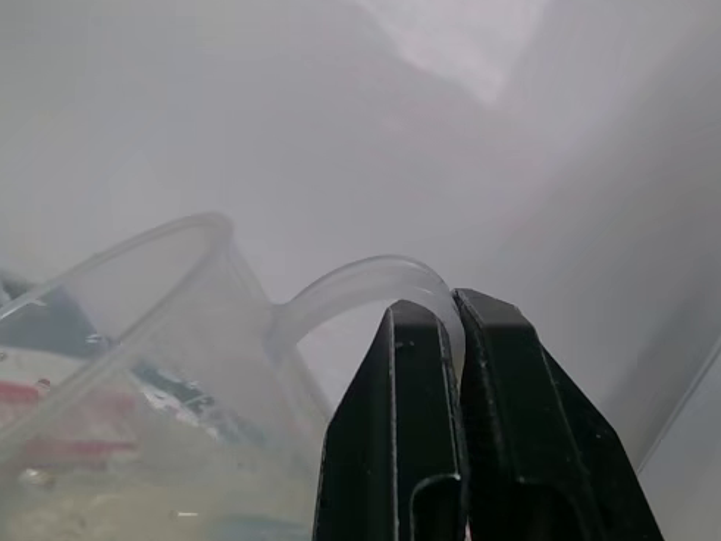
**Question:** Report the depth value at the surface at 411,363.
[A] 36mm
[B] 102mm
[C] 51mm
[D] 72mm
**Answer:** [D] 72mm

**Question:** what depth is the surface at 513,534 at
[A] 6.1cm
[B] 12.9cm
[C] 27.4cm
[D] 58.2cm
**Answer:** [A] 6.1cm

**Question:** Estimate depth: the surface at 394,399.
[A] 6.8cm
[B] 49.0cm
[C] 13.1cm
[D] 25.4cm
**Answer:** [A] 6.8cm

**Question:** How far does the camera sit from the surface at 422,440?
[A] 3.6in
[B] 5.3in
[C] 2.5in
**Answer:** [C] 2.5in

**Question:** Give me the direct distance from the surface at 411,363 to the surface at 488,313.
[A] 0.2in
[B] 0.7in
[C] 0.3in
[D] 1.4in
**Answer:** [B] 0.7in

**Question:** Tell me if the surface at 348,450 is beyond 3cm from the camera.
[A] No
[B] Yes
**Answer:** [B] Yes

